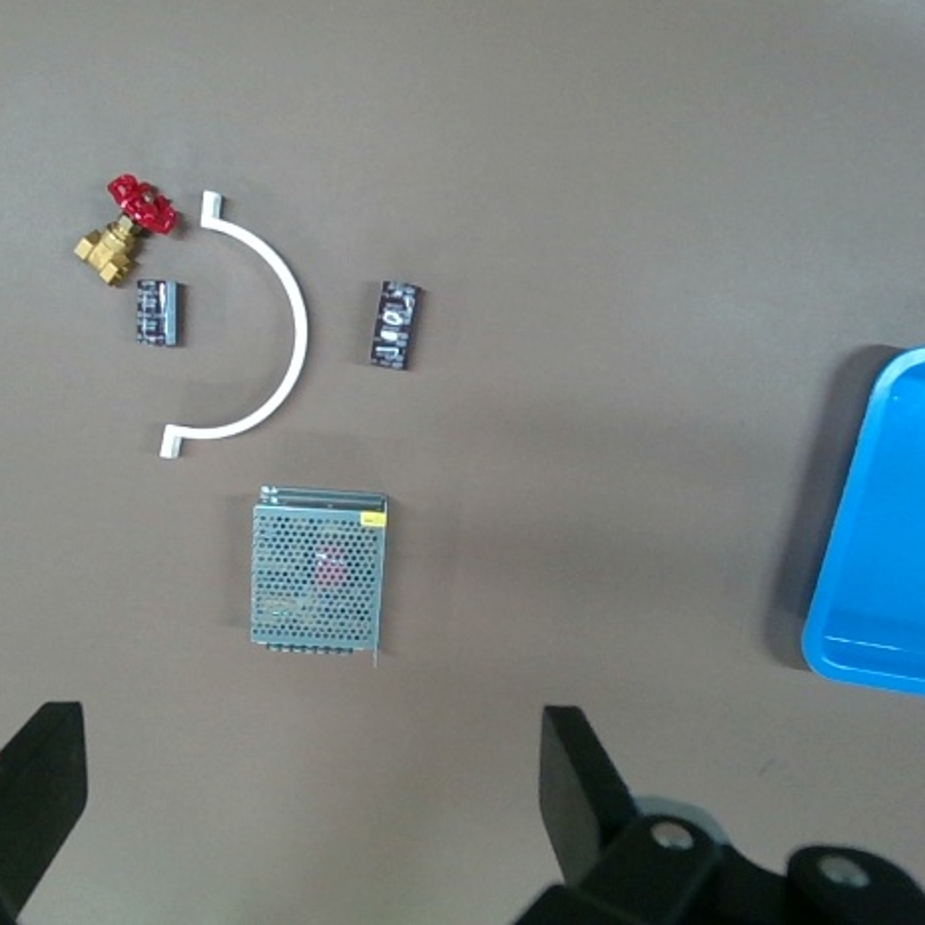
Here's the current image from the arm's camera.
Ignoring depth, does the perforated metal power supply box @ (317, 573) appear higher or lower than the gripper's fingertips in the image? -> higher
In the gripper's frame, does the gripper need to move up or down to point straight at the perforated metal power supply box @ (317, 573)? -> down
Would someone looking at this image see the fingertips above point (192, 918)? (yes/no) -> yes
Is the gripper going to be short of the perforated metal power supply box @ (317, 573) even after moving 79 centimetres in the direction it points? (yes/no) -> no
